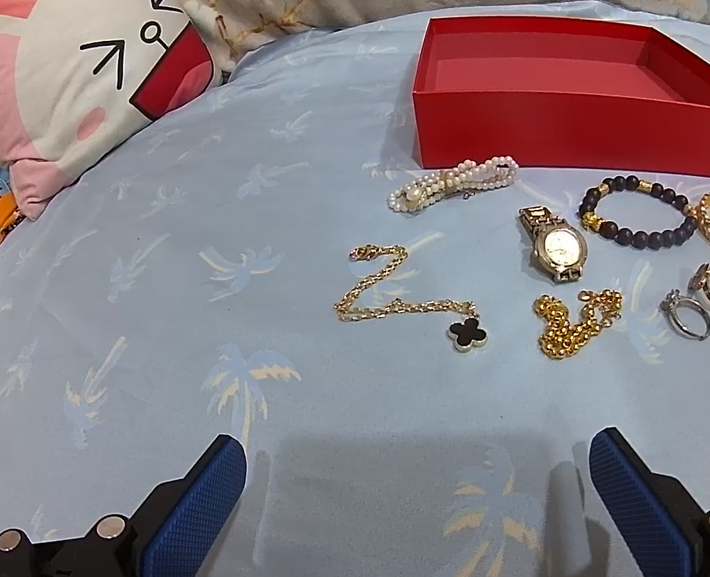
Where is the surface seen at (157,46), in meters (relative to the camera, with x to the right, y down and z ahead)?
(-0.264, -0.309, 0.446)

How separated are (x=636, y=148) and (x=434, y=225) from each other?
0.133 m

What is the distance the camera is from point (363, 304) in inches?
6.93

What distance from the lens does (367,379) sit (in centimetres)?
15.0

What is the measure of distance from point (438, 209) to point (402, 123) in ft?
0.396

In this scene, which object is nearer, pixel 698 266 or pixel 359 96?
pixel 698 266

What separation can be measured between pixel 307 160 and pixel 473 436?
22.0cm

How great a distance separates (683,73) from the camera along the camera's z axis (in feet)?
0.866

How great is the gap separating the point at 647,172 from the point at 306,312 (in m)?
0.212

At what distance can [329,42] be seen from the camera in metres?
0.472

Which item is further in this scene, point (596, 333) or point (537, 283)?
point (537, 283)

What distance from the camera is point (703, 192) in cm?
18.6

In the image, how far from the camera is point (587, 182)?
209 millimetres

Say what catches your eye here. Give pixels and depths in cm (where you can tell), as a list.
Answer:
- bed (67, 415): 16.6 cm
- pillow (67, 74)
- red box (595, 99): 18.6 cm

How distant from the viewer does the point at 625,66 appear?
33.9 centimetres

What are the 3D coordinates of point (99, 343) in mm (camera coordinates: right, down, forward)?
(-136, 27, 196)

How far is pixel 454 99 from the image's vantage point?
0.208 m
